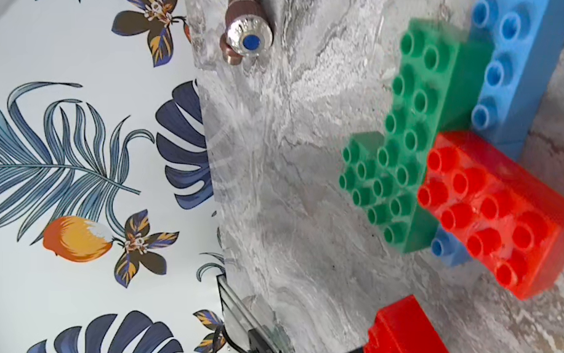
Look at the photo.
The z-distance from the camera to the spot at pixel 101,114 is 75.8 cm.
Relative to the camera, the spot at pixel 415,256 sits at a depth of 24.3 cm.
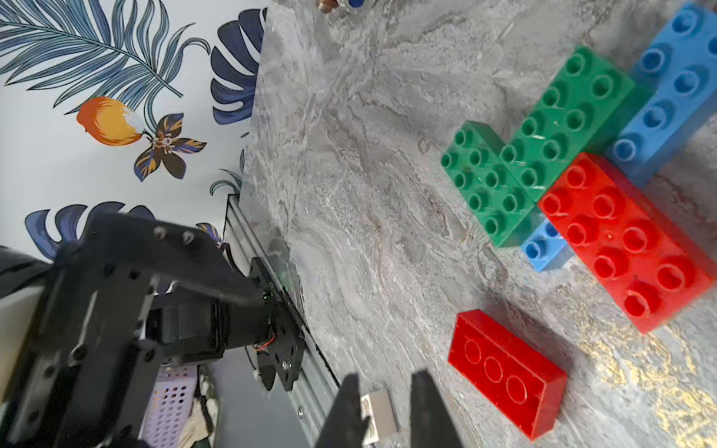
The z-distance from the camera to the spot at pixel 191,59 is 67.2 cm.
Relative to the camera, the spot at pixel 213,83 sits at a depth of 69.9 cm.
